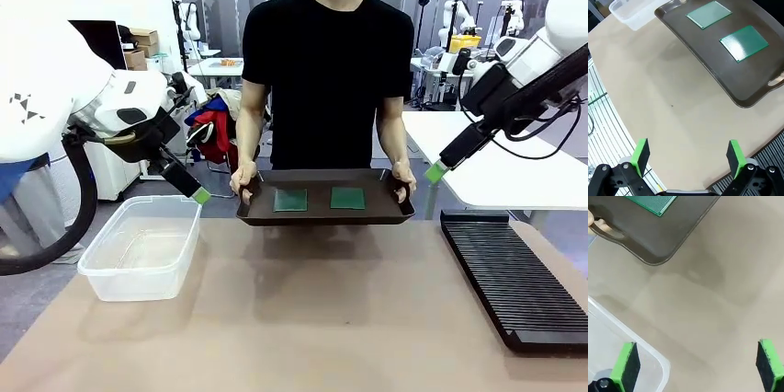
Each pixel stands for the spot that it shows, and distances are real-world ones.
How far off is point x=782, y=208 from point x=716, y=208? Around 6.3 inches
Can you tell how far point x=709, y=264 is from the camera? Around 18.7 inches
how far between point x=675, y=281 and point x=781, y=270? Around 9.0 inches
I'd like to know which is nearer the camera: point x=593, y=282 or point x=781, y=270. Point x=781, y=270
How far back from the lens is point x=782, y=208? Around 18.5 inches
